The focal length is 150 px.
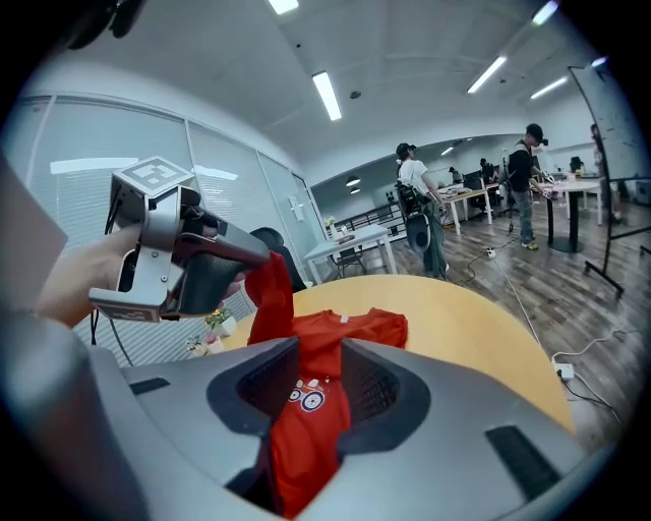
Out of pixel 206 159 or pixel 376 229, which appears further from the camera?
pixel 376 229

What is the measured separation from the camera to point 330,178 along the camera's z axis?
3.54 meters

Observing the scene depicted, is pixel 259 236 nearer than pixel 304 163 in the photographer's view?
Yes

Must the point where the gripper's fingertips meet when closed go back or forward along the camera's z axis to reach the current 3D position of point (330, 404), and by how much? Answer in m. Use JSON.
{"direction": "forward", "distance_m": 0.080}

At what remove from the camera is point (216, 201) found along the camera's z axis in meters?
1.02

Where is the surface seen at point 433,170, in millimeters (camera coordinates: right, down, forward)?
(3136, -2617, 3344)

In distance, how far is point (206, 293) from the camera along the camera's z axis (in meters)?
0.14

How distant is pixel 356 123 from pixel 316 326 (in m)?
4.37

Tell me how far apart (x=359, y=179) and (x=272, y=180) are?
3.05 meters

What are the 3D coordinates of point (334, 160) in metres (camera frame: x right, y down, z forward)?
(0.302, -2.540, 3.341)

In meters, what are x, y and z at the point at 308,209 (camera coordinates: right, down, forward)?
(-0.290, -1.208, 3.272)

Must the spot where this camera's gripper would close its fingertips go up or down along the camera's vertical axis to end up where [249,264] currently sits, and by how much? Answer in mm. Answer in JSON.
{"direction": "up", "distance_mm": 53}

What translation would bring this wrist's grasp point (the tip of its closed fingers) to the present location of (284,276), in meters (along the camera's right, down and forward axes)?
(-0.043, -0.036, 0.094)

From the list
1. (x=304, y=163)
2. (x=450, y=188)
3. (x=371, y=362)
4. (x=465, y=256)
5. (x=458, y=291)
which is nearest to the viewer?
(x=371, y=362)

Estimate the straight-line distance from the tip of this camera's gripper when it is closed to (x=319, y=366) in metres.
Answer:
0.21

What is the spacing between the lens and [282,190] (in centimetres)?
222.0

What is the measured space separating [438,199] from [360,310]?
1.74 meters

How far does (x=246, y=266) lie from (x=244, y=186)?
1.63 metres

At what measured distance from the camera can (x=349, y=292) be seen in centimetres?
56.8

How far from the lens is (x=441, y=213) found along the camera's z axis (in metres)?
1.45

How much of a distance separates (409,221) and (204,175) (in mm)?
2065

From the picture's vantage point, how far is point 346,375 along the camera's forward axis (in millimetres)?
99

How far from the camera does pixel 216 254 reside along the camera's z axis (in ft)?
0.48

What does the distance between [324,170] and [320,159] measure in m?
0.30

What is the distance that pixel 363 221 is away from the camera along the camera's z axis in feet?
13.27

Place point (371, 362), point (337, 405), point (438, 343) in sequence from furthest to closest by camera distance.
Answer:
point (438, 343) → point (337, 405) → point (371, 362)
